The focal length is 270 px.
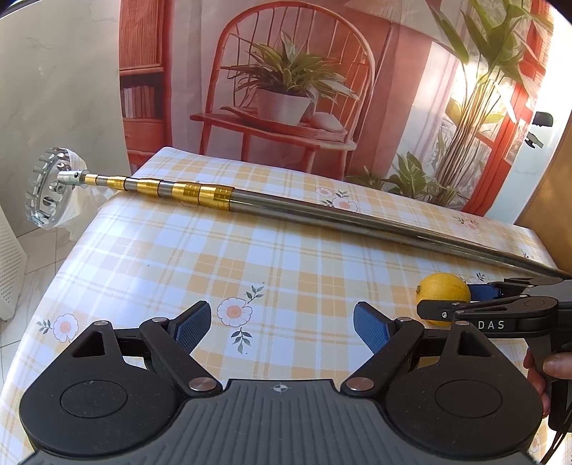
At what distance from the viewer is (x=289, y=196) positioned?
377mm

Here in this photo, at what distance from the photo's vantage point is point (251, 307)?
9.39 inches

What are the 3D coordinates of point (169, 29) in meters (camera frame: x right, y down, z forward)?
(-0.294, -0.562, 0.494)

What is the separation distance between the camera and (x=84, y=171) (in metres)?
0.327

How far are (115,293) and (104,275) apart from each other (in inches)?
1.15

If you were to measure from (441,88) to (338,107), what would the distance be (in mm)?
284

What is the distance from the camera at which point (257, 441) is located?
0.042 meters

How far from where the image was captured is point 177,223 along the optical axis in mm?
302

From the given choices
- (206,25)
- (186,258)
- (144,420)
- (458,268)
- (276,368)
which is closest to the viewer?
(144,420)

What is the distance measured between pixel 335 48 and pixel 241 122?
32.3cm

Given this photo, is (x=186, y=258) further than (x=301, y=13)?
No

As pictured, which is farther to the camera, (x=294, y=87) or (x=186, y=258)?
(x=294, y=87)

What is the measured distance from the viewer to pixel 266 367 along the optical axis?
199mm

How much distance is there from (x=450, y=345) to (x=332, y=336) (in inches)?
6.49

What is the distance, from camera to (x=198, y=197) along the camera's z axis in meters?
0.318

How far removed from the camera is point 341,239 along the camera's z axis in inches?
12.75

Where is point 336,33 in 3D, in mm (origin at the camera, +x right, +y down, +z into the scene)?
(128, -485, 473)

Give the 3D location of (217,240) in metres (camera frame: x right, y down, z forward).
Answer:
(-0.071, -0.002, 0.292)

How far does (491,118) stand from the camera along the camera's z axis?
1.639ft

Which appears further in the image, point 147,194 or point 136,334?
point 147,194

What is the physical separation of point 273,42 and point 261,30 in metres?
0.043

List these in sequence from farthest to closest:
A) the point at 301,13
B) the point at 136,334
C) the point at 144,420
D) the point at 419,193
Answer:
the point at 419,193 > the point at 301,13 > the point at 136,334 > the point at 144,420

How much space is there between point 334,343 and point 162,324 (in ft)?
0.556
